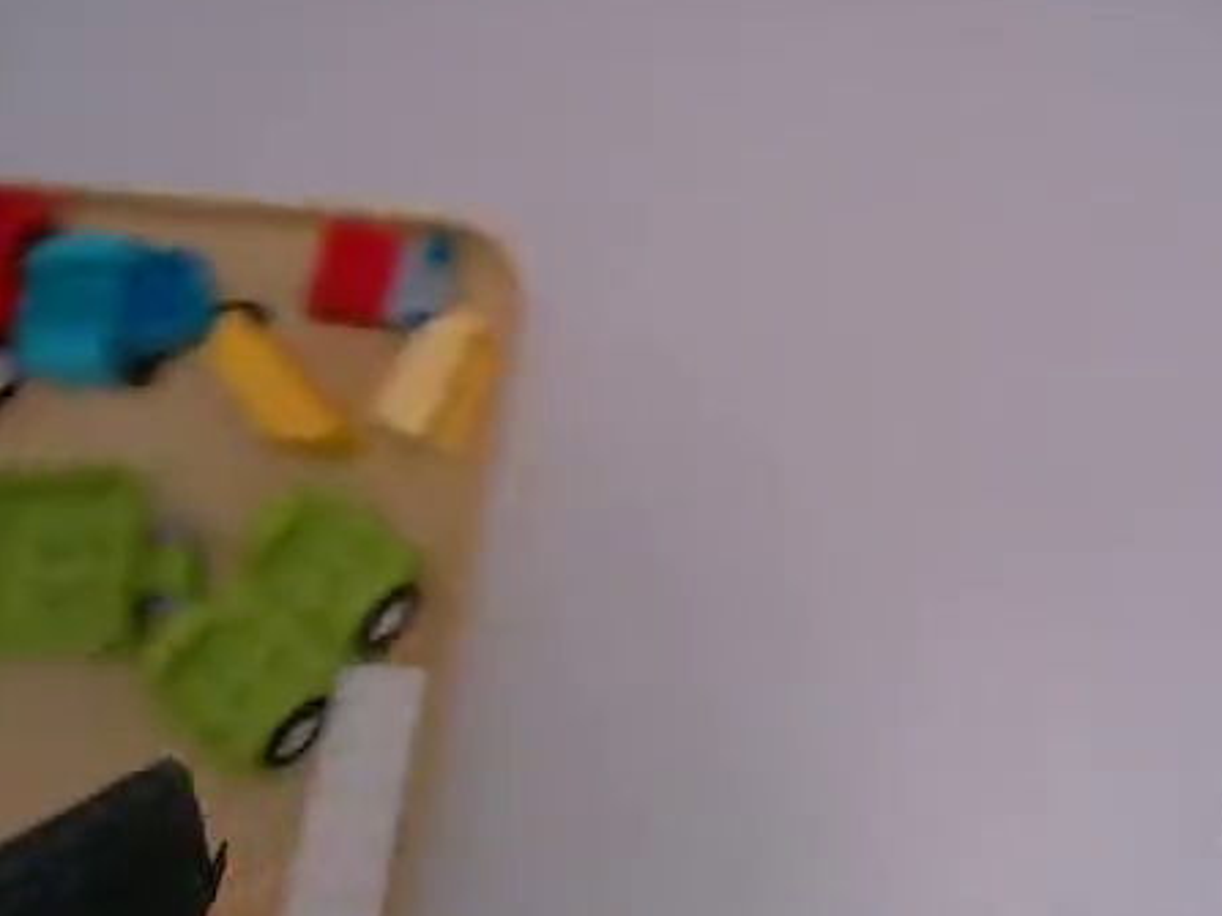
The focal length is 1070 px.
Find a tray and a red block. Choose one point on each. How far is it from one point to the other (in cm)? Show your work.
Tray: at (20, 736), depth ≈ 37.6 cm
Red block: at (359, 250), depth ≈ 40.3 cm
Offset in the image plane ≈ 21.0 cm
Depth offset = 40.3 - 37.6 = 2.7 cm
Distance = √(offset in the image plane² + depth offset²) = √(21.0² + 2.7²) = 21.2 cm
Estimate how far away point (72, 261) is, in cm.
40.5
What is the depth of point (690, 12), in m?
0.46
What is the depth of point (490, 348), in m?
0.40
